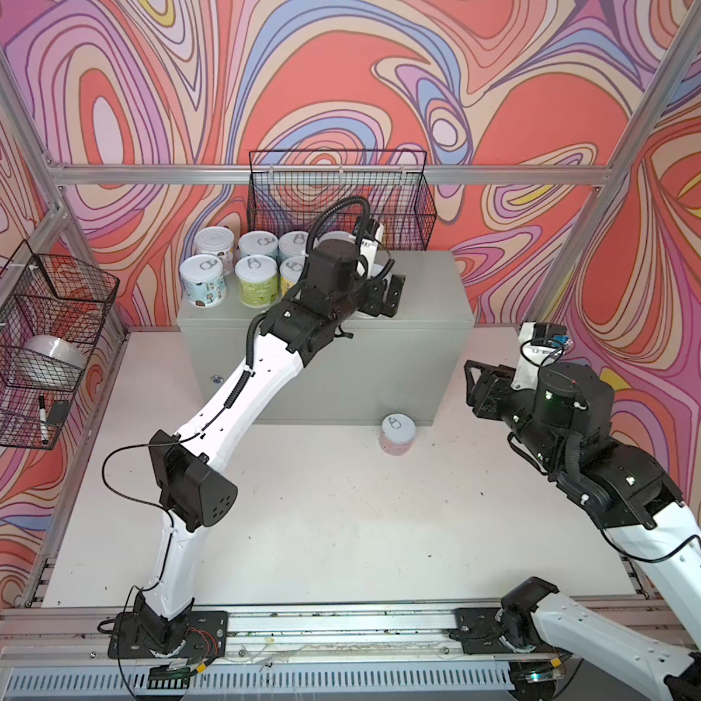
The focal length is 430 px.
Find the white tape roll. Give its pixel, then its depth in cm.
(47, 359), 70.8 cm
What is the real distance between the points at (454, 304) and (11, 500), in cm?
91.2
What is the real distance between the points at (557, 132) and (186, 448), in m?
0.963
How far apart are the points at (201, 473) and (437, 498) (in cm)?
61.2
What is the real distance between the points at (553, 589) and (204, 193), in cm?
101.0
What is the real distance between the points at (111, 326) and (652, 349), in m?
1.288
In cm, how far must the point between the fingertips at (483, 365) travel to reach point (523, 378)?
9.8
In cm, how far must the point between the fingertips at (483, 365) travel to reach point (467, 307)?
15.9
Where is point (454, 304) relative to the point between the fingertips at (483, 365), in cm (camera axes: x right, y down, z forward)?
-0.4, -11.4, 12.0
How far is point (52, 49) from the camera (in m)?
0.758
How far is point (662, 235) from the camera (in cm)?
81.4
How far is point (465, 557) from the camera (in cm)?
84.5
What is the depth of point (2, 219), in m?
0.794
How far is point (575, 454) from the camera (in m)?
0.459
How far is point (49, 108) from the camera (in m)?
0.828
